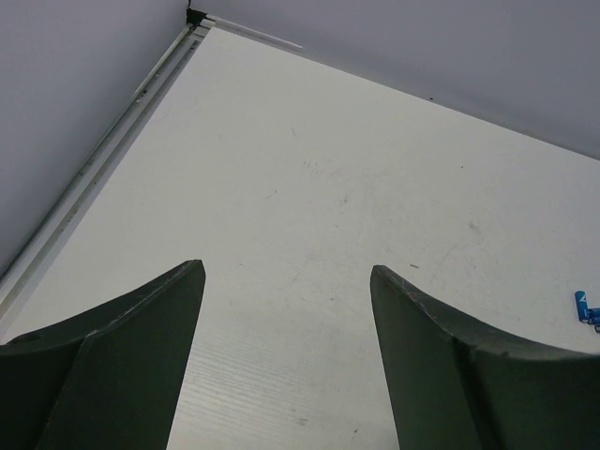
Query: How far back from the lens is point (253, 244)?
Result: 17.1 inches
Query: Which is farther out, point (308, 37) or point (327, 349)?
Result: Point (308, 37)
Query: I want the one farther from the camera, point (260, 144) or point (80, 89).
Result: Point (260, 144)
